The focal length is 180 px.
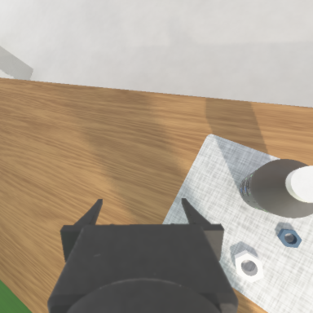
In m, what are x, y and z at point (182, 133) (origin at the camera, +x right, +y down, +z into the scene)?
(0.060, -0.054, 0.414)

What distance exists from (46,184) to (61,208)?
0.100 meters

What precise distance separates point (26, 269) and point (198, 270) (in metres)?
0.625

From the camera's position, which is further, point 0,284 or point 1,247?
point 0,284

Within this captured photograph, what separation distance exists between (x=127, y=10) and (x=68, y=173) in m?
1.596

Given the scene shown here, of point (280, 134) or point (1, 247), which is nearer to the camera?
point (280, 134)

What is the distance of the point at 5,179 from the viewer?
0.580 metres

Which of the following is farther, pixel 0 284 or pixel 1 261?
pixel 0 284

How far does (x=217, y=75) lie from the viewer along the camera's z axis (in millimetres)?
1095

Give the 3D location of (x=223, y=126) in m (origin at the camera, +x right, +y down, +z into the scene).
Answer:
(0.142, -0.064, 0.389)

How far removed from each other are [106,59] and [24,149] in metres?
1.147

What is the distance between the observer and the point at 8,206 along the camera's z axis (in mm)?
548

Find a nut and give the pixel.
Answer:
(246, 274)

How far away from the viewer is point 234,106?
39.1 centimetres

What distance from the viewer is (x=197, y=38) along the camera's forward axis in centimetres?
119.0

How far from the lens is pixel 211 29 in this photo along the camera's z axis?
3.844 ft

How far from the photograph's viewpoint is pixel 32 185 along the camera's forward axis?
533 mm

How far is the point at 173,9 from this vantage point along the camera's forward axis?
4.282ft

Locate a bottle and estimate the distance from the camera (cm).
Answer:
[297,183], 15.9 cm
